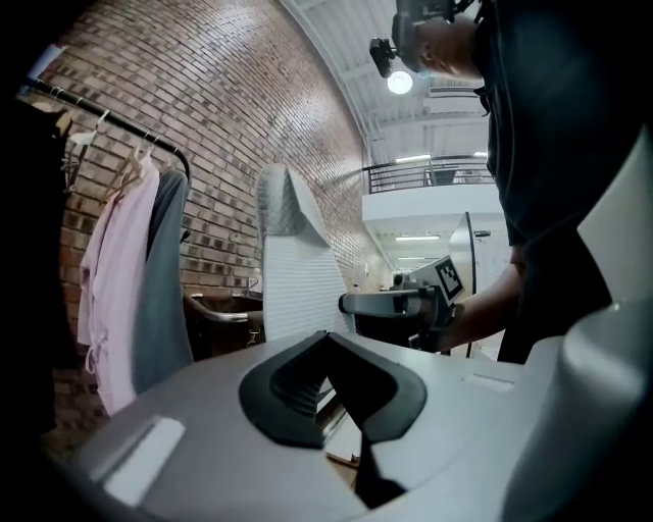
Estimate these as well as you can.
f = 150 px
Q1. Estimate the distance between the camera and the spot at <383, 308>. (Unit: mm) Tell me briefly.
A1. About 176 millimetres from the camera.

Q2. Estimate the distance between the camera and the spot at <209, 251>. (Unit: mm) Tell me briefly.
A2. About 640 millimetres from the camera.

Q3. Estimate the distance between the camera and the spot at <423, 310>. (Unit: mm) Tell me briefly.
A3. About 180 millimetres from the camera.

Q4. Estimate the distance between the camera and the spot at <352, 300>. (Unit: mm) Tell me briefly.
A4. About 178 millimetres from the camera.

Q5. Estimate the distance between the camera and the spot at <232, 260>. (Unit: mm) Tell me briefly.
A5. About 751 millimetres from the camera.

